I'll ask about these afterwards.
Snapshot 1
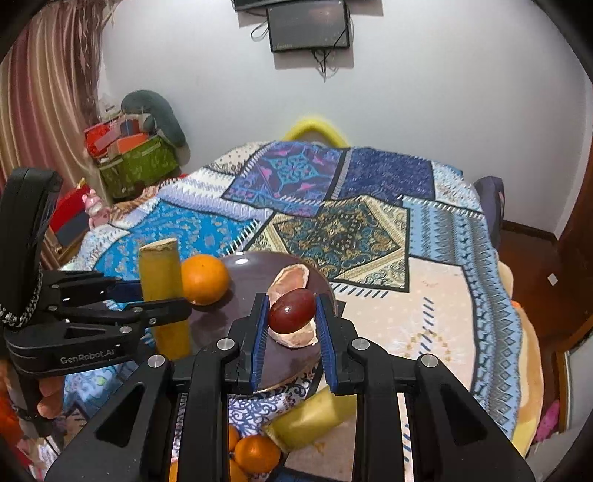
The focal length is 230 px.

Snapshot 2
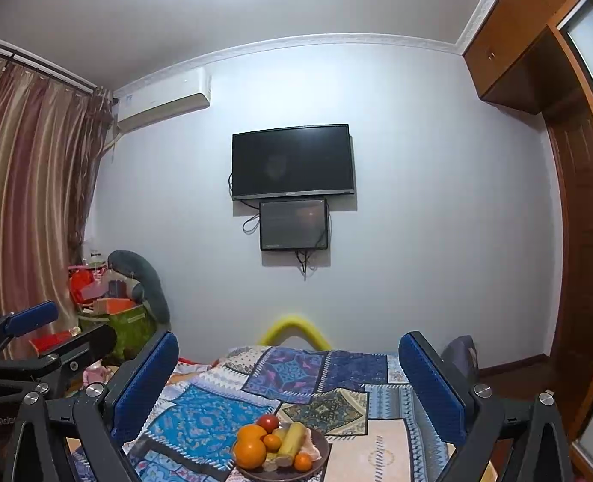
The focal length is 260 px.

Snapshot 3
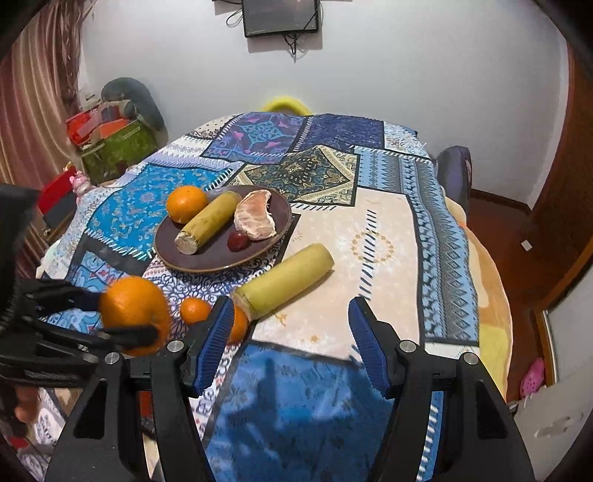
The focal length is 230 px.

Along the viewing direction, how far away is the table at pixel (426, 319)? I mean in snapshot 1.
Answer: 21.3 cm
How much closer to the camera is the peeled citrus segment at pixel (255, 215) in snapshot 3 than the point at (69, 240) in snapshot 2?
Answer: 117.6 cm
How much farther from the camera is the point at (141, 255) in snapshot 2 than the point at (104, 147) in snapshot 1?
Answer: 66.7 cm
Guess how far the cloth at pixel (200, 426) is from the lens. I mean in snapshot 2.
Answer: 45.6 cm
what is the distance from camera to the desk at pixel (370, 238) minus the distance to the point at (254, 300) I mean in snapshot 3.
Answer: 7.7 cm
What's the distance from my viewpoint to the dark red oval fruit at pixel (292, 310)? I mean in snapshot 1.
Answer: 11.0 cm
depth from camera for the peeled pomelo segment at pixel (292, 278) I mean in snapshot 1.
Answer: 25.5 cm
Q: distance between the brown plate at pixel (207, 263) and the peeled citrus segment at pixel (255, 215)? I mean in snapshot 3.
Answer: 8.5 cm
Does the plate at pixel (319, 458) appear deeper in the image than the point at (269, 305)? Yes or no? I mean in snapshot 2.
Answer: no
